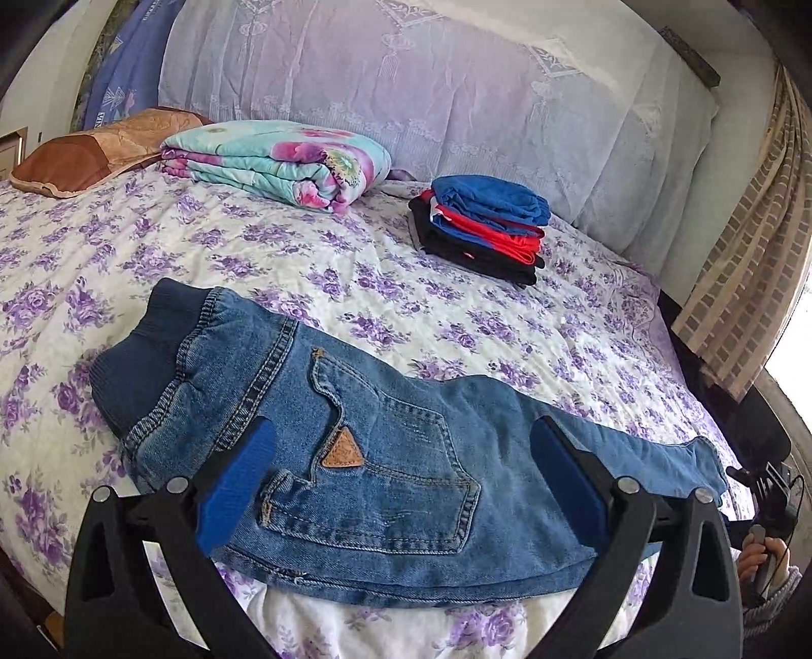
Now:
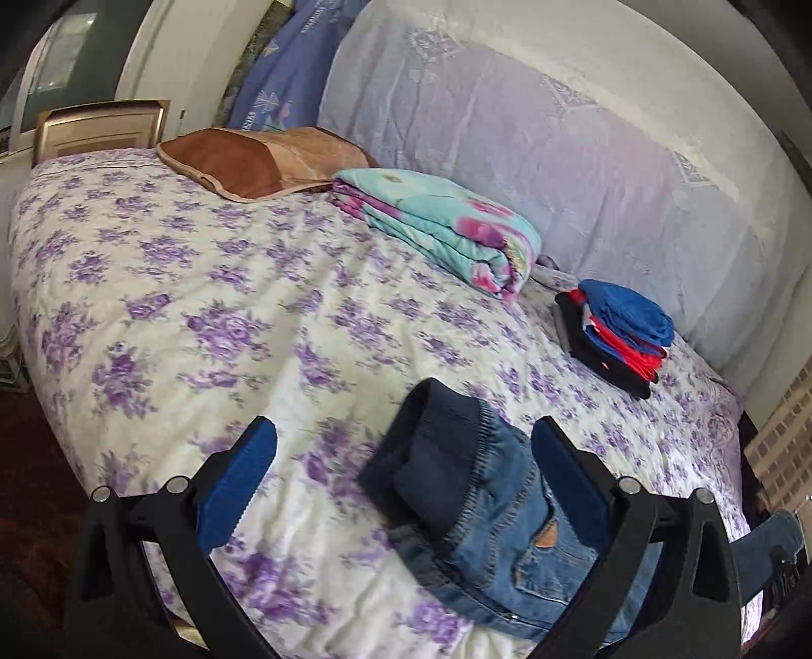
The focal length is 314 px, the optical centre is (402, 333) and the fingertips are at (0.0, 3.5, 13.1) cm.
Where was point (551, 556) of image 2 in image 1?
[365, 479]
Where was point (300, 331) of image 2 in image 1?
[77, 281]
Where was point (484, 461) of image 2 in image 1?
[188, 347]
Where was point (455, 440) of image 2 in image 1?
[170, 336]
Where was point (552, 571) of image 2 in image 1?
[368, 501]
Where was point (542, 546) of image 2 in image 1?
[337, 465]
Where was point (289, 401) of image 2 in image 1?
[53, 342]
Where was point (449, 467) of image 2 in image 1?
[154, 367]
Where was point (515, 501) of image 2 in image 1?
[247, 400]
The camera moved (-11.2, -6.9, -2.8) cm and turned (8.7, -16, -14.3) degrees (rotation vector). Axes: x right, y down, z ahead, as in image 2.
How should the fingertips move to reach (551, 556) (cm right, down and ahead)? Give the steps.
Same point in image 1: (365, 479)
Lens distortion: too large to triangulate
Depth by eye ≈ 16.3 cm
Right of the camera ≈ 10.7 cm
Down from the camera ≈ 16.0 cm
From the fingertips = (right, down, depth) - fingertips = (10.7, 16.0, 16.3) - (0.0, 3.5, 13.1) = (10.7, 12.5, 3.2) cm
Would closing now pinch that exact spot? no
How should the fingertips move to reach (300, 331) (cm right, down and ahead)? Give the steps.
Same point in image 1: (77, 281)
Lens distortion: too large to triangulate
Depth by eye ≈ 23.6 cm
Right of the camera ≈ -8.0 cm
Down from the camera ≈ -0.2 cm
From the fingertips = (right, down, depth) - fingertips = (-8.0, -0.2, 23.6) - (0.0, 3.5, 13.1) = (-8.0, -3.7, 10.5) cm
Would closing now pinch that exact spot? no
